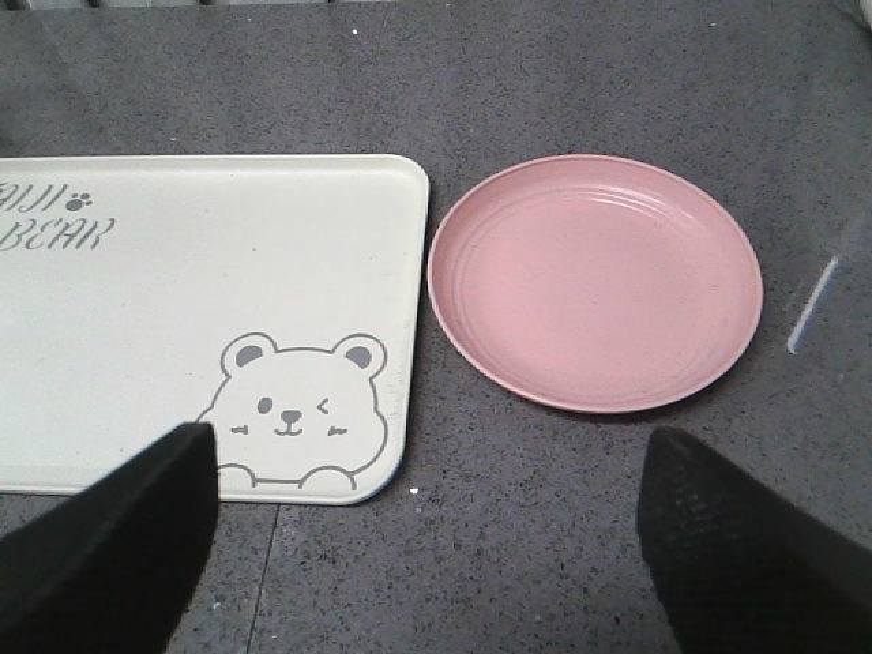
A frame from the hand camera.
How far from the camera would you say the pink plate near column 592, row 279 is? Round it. 44 cm.
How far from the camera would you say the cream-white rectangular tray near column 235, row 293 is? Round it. 46 cm.
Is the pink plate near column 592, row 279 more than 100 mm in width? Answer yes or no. Yes.
